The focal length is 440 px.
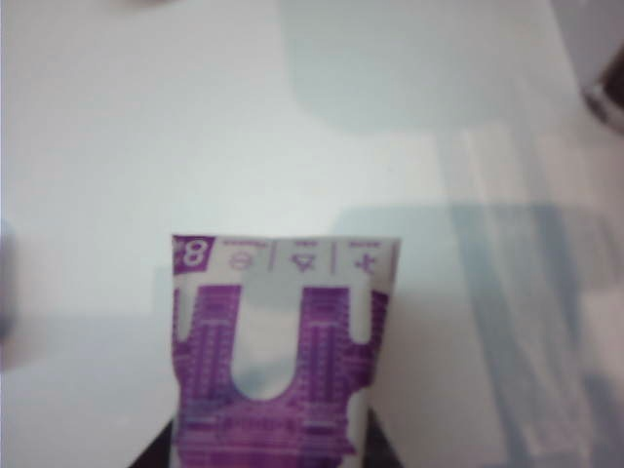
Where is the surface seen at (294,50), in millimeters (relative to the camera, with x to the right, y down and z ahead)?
(-8, -61, 147)

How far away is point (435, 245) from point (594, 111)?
0.201 ft

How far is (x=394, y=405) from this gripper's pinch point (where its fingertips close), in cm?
3.6

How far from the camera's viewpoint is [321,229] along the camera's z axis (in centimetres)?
13.0

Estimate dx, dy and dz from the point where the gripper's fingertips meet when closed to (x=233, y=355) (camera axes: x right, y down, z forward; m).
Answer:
(-0.008, -0.014, -0.006)

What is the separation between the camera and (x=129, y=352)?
12.8cm

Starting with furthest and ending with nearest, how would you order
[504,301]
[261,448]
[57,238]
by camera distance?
[57,238] > [504,301] > [261,448]

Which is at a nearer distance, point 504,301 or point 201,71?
point 504,301

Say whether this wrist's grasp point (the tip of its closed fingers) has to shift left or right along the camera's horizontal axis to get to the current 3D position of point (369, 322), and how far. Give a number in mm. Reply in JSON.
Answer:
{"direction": "right", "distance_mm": 19}

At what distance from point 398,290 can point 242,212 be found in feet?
0.171

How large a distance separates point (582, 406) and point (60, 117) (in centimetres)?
17.9

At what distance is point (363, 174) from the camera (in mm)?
133

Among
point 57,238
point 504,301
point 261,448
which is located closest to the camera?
point 261,448

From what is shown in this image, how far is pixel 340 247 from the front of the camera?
0.095m

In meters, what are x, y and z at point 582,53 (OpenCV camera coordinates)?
(0.079, -0.055, 0.134)

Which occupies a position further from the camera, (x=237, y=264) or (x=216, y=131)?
(x=216, y=131)

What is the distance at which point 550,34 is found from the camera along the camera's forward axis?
0.450ft

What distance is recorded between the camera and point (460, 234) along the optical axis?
125mm

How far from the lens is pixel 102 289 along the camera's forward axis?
0.134 meters

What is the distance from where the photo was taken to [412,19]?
0.145 m

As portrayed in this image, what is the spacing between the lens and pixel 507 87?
0.441 feet

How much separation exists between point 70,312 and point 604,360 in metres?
0.149

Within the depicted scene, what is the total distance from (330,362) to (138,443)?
70mm

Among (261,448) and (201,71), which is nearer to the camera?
(261,448)

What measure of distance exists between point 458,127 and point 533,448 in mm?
89

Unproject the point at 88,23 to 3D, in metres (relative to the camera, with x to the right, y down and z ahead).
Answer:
(-0.084, -0.076, 0.160)
